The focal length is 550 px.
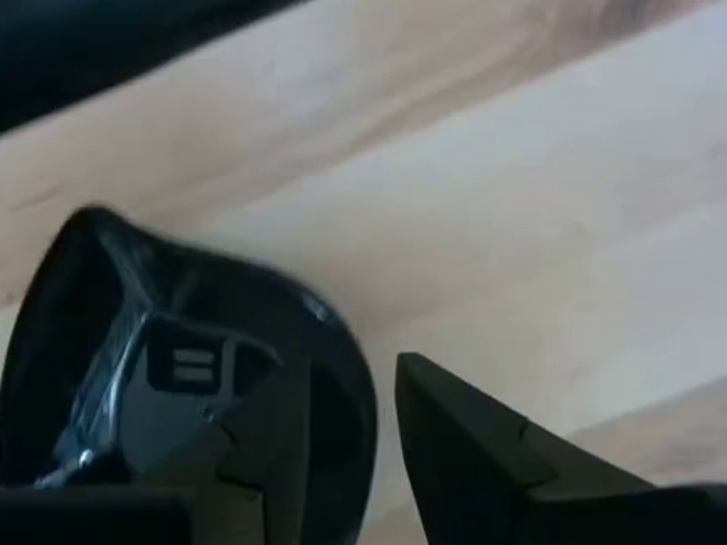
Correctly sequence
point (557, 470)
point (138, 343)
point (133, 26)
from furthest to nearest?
point (133, 26) > point (138, 343) > point (557, 470)

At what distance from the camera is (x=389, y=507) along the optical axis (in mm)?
150

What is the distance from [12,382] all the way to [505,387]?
0.12 m

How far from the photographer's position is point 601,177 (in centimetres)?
14.5

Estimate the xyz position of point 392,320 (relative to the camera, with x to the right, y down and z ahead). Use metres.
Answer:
(0.007, 0.013, 0.145)

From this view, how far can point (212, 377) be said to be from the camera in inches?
4.39

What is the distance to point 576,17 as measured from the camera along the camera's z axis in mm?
140

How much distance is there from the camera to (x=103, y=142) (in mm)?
133

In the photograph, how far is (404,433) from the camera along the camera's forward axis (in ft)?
0.32

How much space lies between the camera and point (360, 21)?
0.446ft

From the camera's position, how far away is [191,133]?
135mm

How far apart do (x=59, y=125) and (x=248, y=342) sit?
0.08 meters

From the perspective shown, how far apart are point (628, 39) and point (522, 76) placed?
2.7cm

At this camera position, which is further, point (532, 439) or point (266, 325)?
point (266, 325)

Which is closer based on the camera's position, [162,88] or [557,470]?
[557,470]

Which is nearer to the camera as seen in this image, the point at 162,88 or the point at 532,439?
the point at 532,439

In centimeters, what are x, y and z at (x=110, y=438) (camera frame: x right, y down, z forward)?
(-5.3, 3.5, 10.8)

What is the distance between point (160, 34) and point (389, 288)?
8.6 centimetres

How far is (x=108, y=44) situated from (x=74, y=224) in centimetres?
5.2

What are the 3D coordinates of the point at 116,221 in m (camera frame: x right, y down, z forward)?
(-0.052, -0.011, 0.111)

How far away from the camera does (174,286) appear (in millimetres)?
111

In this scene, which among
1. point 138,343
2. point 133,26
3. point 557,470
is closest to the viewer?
point 557,470

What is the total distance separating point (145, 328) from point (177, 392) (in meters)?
0.01
